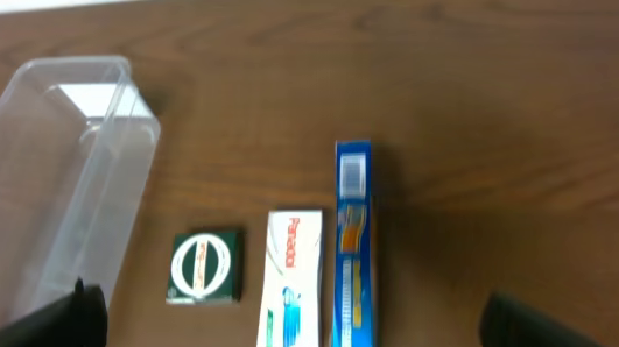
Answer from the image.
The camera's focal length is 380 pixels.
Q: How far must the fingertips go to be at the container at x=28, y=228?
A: 0.433 metres
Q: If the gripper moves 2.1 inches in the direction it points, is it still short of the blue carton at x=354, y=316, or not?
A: yes
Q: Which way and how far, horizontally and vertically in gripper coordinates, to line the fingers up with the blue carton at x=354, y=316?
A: right 0.038 metres, down 0.101 metres
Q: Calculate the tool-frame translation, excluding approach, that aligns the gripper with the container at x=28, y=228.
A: left 0.294 metres, down 0.150 metres
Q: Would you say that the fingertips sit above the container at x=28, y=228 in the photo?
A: no
